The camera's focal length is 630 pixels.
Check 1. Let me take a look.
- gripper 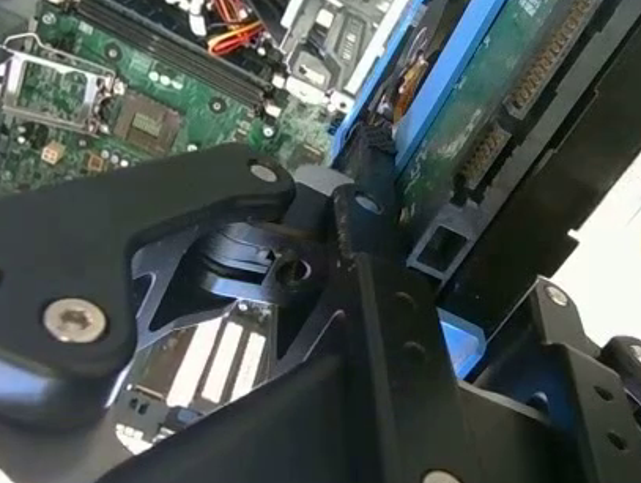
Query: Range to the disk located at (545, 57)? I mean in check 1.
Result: The depth is 0.103 m.
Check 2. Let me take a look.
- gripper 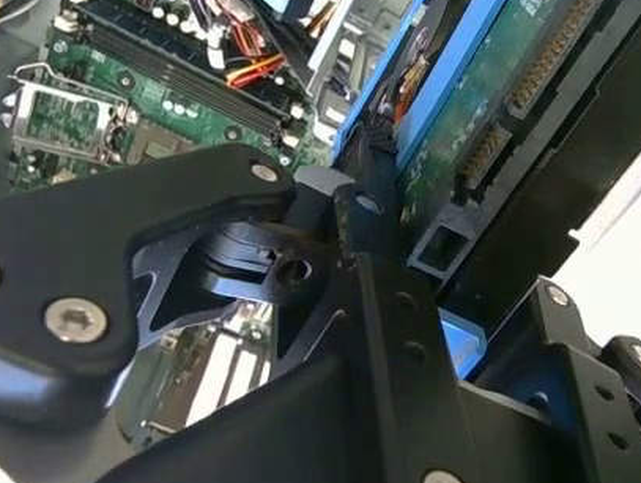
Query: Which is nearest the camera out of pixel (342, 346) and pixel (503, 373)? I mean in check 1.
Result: Closer: pixel (342, 346)
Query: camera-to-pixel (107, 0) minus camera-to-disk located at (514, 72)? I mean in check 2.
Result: Depth difference is 0.273 m.
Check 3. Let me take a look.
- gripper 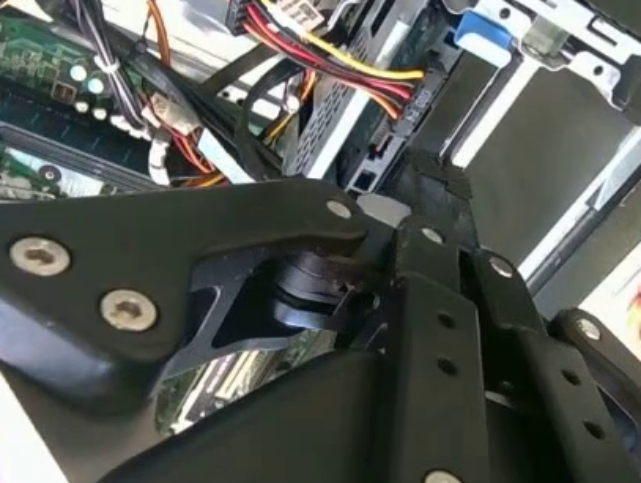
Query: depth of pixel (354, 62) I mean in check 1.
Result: Close to 0.274 m.
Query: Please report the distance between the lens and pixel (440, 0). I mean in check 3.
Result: About 0.181 m from the camera.
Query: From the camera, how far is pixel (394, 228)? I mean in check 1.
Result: Depth: 0.119 m.
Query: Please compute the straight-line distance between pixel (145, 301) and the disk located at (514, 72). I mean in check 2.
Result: 0.072 m
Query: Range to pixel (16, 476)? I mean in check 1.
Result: About 0.062 m.
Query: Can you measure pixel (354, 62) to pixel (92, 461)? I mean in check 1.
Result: Just about 0.234 m.
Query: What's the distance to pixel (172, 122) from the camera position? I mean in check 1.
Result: 0.448 m or so.
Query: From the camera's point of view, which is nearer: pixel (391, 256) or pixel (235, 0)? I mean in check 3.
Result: I'd say pixel (391, 256).
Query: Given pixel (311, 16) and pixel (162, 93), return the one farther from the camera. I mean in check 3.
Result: The farther one is pixel (162, 93).
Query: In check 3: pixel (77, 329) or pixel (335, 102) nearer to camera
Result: That would be pixel (77, 329).
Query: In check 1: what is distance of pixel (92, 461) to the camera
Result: Roughly 0.067 m.
